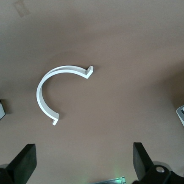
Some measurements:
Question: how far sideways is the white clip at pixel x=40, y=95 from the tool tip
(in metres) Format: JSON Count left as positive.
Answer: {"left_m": 0.131}

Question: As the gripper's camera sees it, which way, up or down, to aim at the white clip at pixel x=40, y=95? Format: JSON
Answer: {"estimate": "up"}

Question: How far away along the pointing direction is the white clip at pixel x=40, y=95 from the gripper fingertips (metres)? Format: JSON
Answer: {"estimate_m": 0.252}

